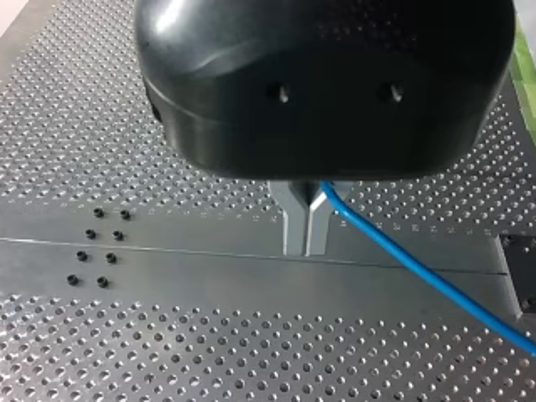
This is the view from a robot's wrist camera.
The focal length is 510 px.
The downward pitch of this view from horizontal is 47 degrees.
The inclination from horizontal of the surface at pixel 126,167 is 0 degrees.
